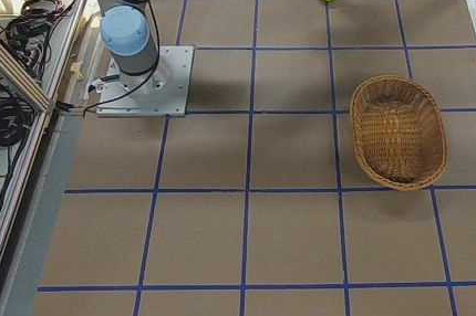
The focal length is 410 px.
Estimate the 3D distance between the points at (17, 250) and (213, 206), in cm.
128.7
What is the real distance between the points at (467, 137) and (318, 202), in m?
0.461
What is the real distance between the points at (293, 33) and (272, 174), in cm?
50.2
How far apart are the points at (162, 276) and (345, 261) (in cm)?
43.5
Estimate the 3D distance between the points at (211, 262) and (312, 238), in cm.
24.9
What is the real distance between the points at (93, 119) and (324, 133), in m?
0.664
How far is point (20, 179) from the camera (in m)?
1.799
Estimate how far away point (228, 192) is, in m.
1.060
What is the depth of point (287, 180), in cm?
107.8
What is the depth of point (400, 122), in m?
1.143
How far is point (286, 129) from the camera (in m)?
1.153
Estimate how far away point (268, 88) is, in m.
1.221
